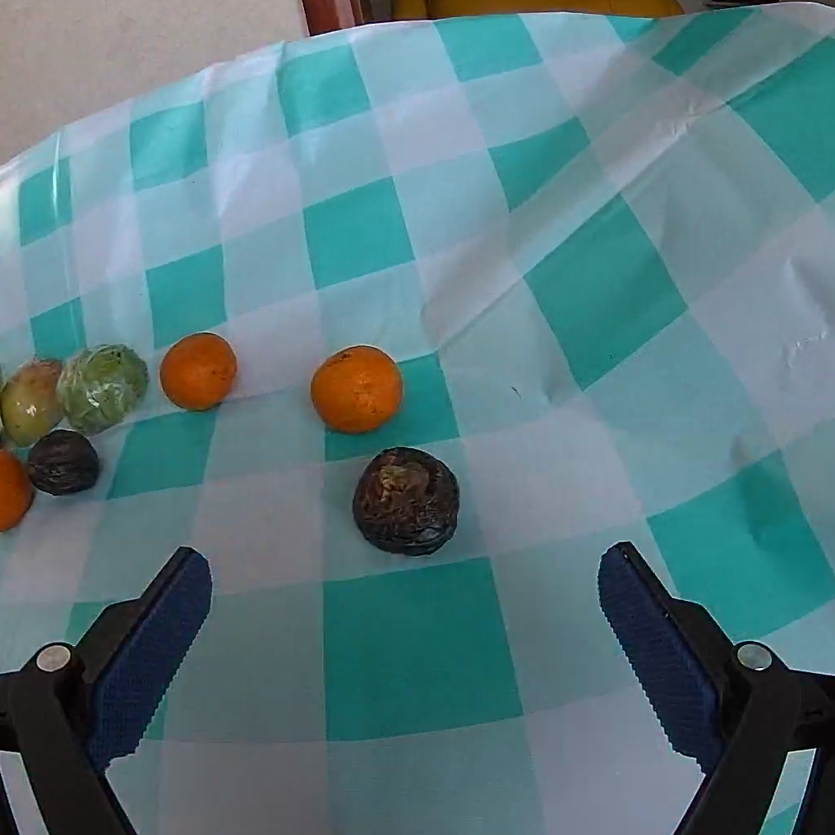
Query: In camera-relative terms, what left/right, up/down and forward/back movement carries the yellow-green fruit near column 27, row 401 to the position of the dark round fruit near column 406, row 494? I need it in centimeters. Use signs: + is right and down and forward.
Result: 23.9, 3.4, -8.9
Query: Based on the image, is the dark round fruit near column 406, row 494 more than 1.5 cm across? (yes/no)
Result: yes
